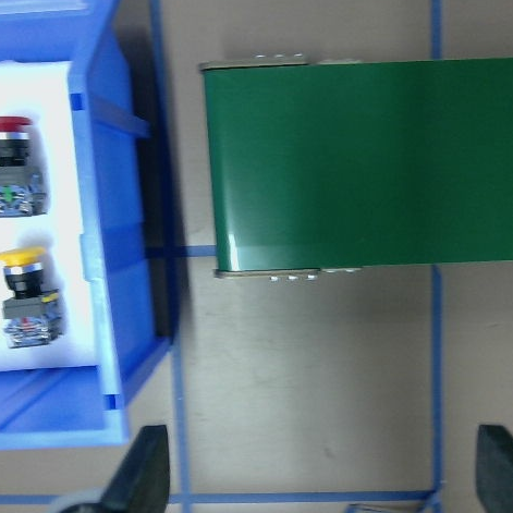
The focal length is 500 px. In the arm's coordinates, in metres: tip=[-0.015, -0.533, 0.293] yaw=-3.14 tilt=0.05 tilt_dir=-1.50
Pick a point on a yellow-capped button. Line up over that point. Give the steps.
Yellow-capped button: at (20, 256)
Going straight down, the gripper lands at: (305, 294)
Error right in the picture ~ -0.228 m
Error up in the picture ~ 0.043 m
Picture right, in the arm's axes = (cos(yaw), sin(yaw)) = (cos(-3.14), sin(-3.14)) = (-1.000, -0.002)
Picture up, in the arm's axes = (-sin(yaw), cos(yaw)) = (0.002, -1.000)
Move = error right * picture right + error up * picture up = -0.228 * (-1.000, -0.002) + 0.043 * (0.002, -1.000) = (0.228, -0.043) m
New position = tip + move = (-0.015, -0.533) + (0.228, -0.043) = (0.213, -0.576) m
Distance to move = sqrt(0.228**2 + (-0.043)**2) = 0.232 m
Already lined up (within 0.02 m)? 0.232 >= 0.02, so no
